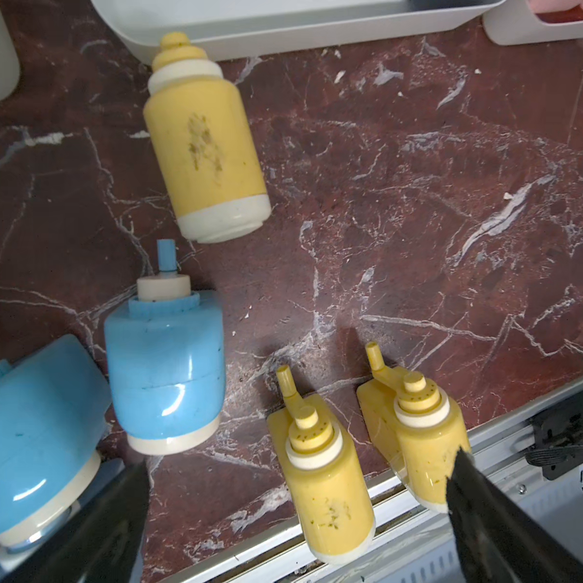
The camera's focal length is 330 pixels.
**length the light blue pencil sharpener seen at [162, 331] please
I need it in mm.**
The physical length of the light blue pencil sharpener seen at [162, 331] comes to roughly 116 millimetres.

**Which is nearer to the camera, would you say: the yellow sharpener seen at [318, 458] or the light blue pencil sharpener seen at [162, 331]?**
Of the light blue pencil sharpener seen at [162, 331] and the yellow sharpener seen at [318, 458], the one nearer the lens is the light blue pencil sharpener.

